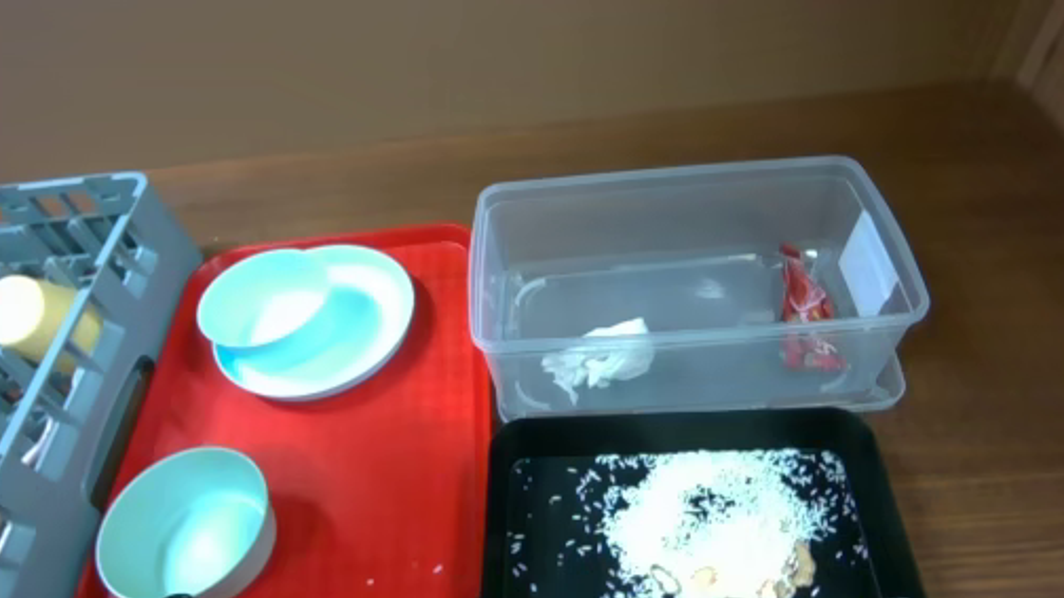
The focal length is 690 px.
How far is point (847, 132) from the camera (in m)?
0.737
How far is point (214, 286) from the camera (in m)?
0.597
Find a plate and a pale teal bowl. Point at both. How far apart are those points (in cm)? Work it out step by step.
Plate: pixel (370, 296), depth ≈ 62.6 cm
Pale teal bowl: pixel (188, 527), depth ≈ 50.7 cm
Gap across the image ≈ 21.4 cm
Depth gap = 62.6 - 50.7 = 11.9 cm
Total distance = √(gap across the image² + depth gap²) = √(21.4² + 11.9²) = 24.5 cm
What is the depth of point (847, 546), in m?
0.451
